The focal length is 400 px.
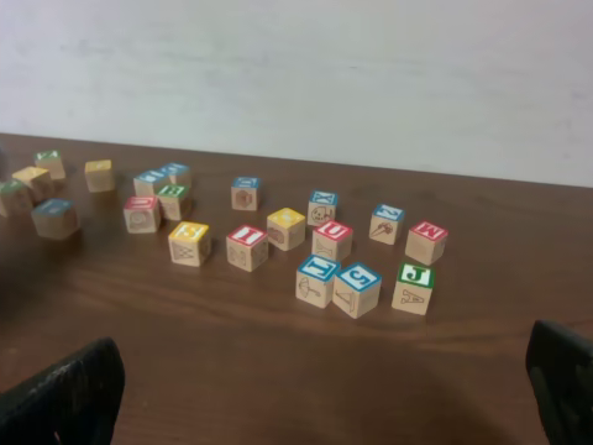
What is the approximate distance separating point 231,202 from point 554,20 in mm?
462

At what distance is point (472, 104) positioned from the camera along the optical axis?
54.6 cm

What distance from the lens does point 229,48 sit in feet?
1.845

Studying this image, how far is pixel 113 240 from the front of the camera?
43.1 cm

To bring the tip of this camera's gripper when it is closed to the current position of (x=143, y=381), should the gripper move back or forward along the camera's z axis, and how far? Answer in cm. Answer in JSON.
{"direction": "forward", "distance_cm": 19.1}

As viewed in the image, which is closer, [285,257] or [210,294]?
[210,294]

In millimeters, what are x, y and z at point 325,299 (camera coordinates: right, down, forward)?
(25, 66, 345)

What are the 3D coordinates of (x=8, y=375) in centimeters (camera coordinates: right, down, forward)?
(-20.2, 10.7, 28.8)

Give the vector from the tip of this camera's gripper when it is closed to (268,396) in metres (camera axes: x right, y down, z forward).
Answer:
(-0.023, 0.085, 0.182)

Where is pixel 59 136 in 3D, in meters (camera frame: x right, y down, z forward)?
(-0.393, -0.143, 0.679)

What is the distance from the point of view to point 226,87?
1.938 feet

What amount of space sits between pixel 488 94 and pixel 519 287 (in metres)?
0.289

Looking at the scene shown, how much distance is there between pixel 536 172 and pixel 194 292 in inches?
20.37

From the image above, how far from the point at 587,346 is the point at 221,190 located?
486mm

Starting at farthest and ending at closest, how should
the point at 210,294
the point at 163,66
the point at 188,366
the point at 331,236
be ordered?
the point at 163,66 → the point at 331,236 → the point at 210,294 → the point at 188,366

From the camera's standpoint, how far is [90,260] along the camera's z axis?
401 mm

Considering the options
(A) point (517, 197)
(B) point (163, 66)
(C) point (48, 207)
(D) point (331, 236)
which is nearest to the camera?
(D) point (331, 236)

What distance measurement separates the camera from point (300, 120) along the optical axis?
59.9cm

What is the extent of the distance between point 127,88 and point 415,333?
0.545 meters

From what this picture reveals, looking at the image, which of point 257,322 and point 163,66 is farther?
point 163,66

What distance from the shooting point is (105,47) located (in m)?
0.590

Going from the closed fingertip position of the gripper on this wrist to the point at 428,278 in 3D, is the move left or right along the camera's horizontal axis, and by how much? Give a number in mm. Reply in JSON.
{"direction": "right", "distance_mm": 109}

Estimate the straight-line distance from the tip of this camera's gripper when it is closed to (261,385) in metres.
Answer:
0.208

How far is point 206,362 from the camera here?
11.80 inches

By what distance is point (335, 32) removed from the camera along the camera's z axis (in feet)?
1.737

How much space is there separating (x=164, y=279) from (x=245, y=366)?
0.128 meters

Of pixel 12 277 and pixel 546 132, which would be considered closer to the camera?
pixel 12 277
